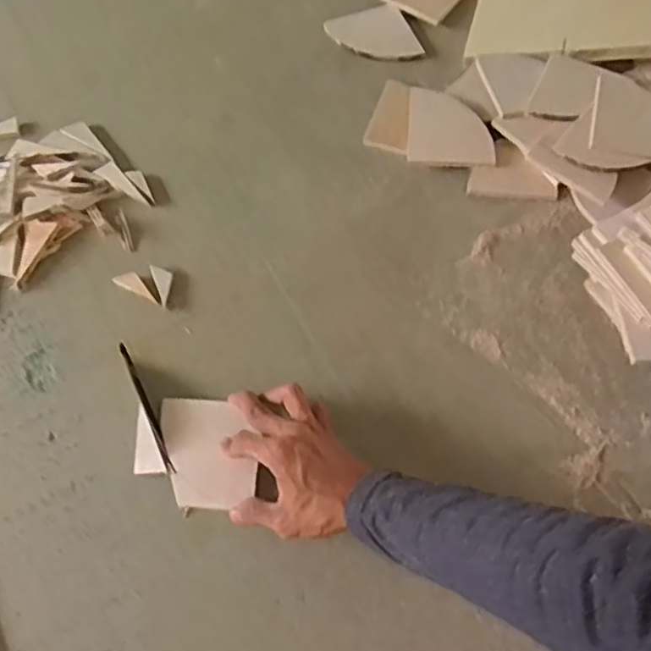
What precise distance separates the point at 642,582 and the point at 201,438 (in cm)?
39.3

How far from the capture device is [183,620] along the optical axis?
1.837 ft

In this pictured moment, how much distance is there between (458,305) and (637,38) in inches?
14.88

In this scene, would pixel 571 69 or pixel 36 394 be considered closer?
pixel 36 394

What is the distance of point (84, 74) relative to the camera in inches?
32.75

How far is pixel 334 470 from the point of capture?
543 millimetres

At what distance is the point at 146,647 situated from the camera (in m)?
0.553

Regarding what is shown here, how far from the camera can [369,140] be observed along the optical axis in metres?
0.777

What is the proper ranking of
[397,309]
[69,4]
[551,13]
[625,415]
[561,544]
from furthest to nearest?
[69,4]
[551,13]
[397,309]
[625,415]
[561,544]

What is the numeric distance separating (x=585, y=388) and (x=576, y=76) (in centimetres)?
36.3

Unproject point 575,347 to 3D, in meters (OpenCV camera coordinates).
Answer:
(0.249, 0.022, 0.654)

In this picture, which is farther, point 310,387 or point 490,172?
point 490,172

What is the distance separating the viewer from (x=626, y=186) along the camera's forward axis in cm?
74.7

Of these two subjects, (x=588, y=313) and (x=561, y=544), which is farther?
(x=588, y=313)

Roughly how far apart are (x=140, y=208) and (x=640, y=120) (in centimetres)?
55.5

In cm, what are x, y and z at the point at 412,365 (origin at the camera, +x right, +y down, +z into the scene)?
(8.6, 3.9, 65.3)

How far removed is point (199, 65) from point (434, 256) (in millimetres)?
396

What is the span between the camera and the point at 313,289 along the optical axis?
70.1cm

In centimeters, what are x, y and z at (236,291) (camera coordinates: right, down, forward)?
(-9.4, -3.6, 69.9)

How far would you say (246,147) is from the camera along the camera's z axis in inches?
30.87

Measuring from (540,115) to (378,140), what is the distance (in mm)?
182

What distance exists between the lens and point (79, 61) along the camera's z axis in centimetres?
84.3

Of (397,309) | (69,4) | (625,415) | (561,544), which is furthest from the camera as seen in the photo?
(69,4)
